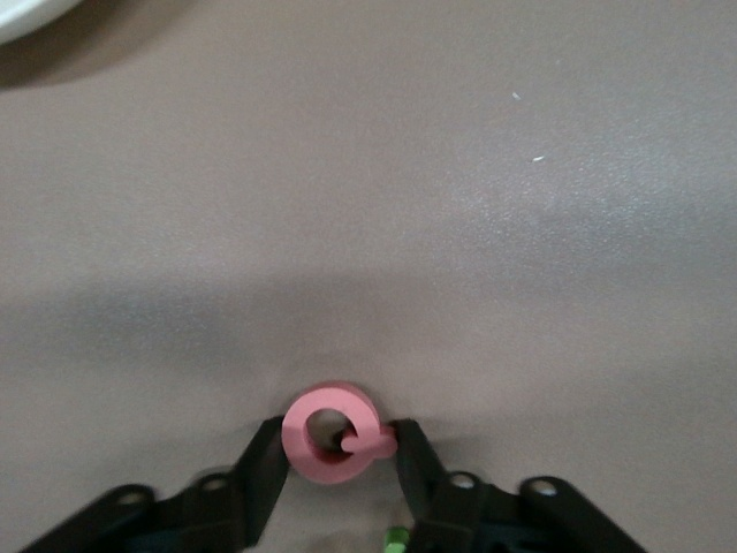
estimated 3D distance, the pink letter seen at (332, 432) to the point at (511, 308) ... 75 millimetres
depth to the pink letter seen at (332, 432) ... 155 millimetres
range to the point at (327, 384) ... 152 millimetres
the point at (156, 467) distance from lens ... 159 millimetres
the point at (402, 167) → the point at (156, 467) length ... 138 millimetres
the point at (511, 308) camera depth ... 151 millimetres
